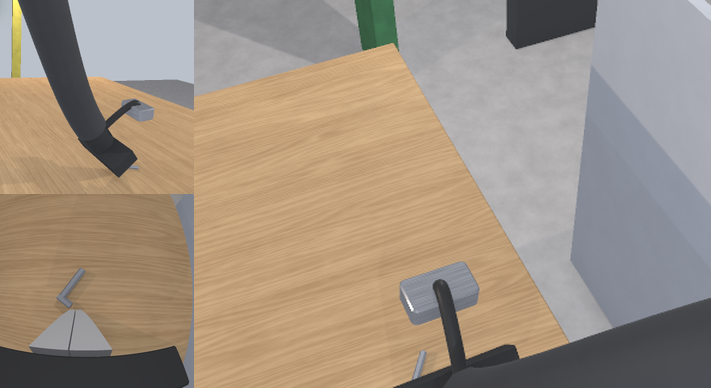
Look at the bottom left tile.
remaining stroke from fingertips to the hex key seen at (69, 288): 1.4 cm.
